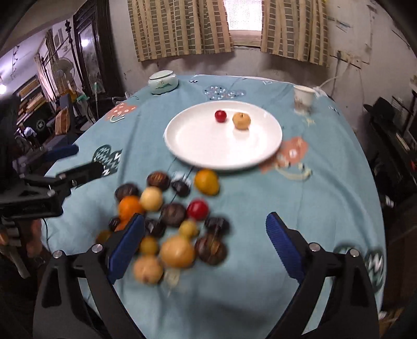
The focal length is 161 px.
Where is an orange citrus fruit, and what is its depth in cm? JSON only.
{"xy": [206, 181], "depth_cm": 24.2}
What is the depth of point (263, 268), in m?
0.17
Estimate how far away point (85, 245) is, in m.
0.20
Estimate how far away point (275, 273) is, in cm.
15.8
